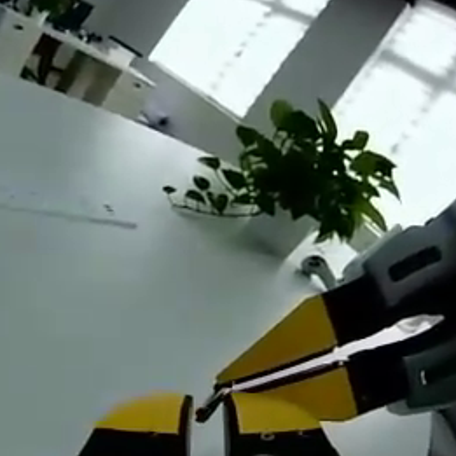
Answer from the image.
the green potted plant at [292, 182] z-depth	768 mm
